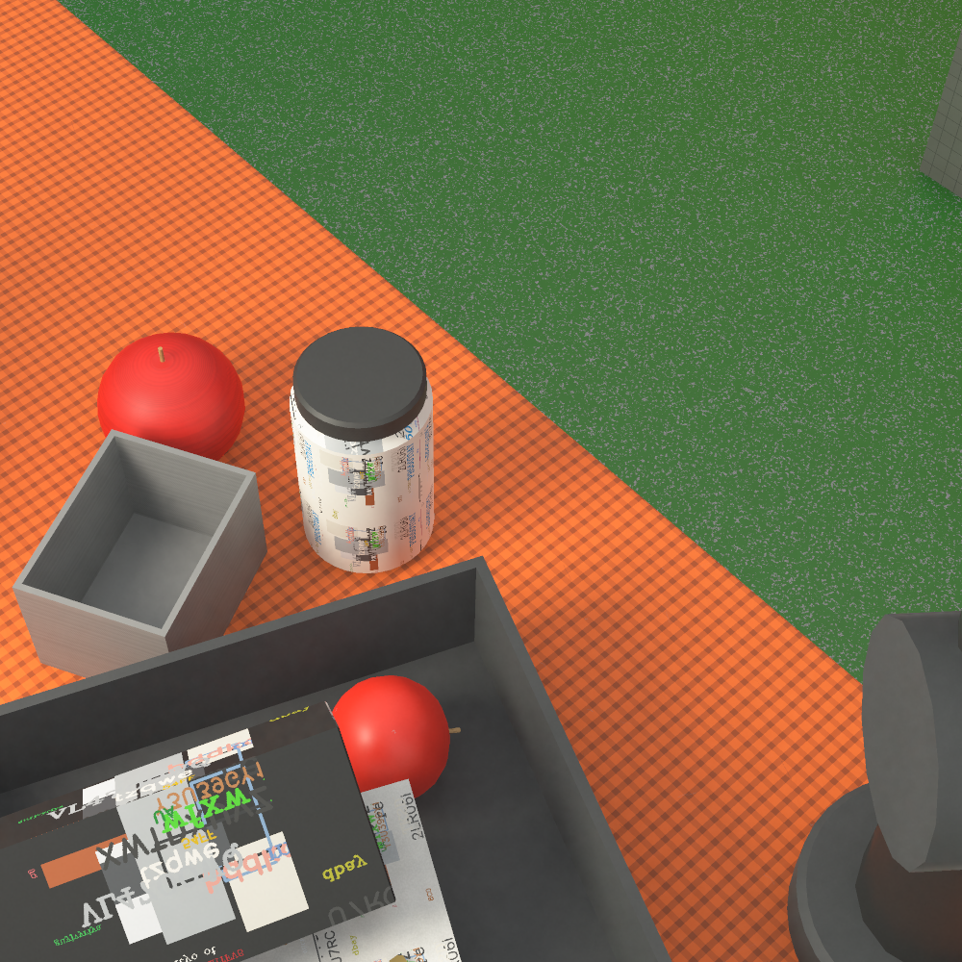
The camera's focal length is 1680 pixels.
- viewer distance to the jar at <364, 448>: 853 mm
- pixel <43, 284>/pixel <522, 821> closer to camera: pixel <522, 821>
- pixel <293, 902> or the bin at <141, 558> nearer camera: pixel <293, 902>
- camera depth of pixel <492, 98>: 2494 mm
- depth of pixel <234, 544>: 895 mm
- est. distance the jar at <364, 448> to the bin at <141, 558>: 173 mm
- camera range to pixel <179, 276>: 1082 mm
